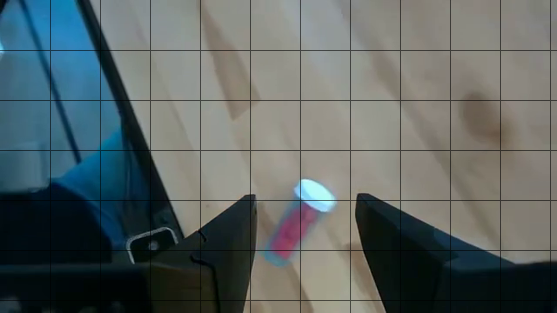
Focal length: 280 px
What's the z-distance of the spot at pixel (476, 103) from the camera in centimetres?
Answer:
The photo places the spot at pixel (476, 103) at a depth of 16.3 cm.
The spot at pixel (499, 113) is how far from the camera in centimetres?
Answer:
The spot at pixel (499, 113) lies at roughly 15.8 cm from the camera.
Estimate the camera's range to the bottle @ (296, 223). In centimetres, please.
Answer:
The z-distance from the camera to the bottle @ (296, 223) is 19.7 cm.
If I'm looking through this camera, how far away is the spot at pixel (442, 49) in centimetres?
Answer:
In camera coordinates, the spot at pixel (442, 49) has a depth of 16.9 cm.
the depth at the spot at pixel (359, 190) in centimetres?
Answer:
From where the picture was taken, the spot at pixel (359, 190) is about 19.4 cm away.
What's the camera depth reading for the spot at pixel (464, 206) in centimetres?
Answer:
Along the camera's viewing axis, the spot at pixel (464, 206) is 16.7 cm out.
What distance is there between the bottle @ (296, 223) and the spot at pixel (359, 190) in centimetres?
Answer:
In the real scene, the bottle @ (296, 223) and the spot at pixel (359, 190) are separated by 4.9 cm, point to point.
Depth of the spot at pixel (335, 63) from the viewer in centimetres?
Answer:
The spot at pixel (335, 63) appears at a camera distance of 19.8 cm.
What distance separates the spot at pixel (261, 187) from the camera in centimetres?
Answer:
From the viewpoint of this photo, the spot at pixel (261, 187) is 22.7 cm away.
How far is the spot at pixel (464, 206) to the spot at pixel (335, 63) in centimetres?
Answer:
Taking depth into account, the spot at pixel (464, 206) and the spot at pixel (335, 63) are 12.3 cm apart.
